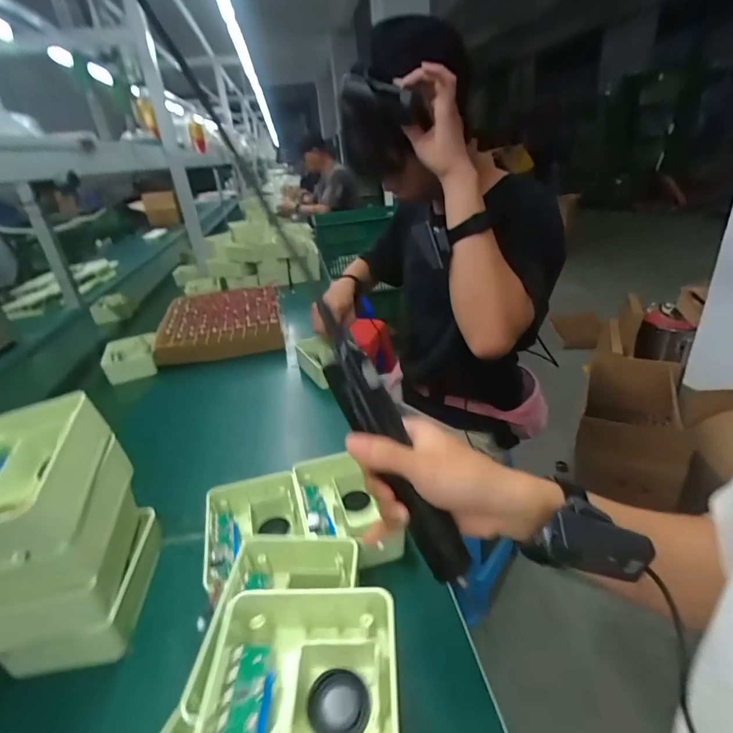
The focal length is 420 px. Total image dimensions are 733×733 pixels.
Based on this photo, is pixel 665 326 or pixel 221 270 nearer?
pixel 221 270

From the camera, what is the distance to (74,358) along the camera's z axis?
124.6cm

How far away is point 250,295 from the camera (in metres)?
1.20

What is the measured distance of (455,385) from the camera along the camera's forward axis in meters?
0.86

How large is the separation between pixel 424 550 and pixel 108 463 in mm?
314

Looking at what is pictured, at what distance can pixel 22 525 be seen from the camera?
0.30 meters

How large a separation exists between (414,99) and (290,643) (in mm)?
614

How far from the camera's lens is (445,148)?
0.53 metres

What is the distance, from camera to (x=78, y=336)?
124.0 centimetres

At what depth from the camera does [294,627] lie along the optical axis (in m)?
0.30

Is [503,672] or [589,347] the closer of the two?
[503,672]

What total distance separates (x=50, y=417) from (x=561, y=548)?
45.1 centimetres

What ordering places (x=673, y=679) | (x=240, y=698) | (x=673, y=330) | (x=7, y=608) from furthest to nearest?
(x=673, y=330), (x=673, y=679), (x=7, y=608), (x=240, y=698)

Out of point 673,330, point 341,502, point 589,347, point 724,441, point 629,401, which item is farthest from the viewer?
point 589,347

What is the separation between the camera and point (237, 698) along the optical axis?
9.55 inches

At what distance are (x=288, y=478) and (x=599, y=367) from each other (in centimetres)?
149.4

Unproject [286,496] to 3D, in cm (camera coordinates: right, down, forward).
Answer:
(-9.7, 15.9, 51.2)

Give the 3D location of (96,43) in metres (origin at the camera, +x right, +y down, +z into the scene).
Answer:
(-0.783, -0.936, 1.217)

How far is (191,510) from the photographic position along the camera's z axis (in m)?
0.78

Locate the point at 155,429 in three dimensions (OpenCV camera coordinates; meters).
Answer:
(-0.408, 0.122, 0.812)

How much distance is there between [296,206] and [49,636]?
270.9 cm

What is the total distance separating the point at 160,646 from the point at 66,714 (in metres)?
0.08
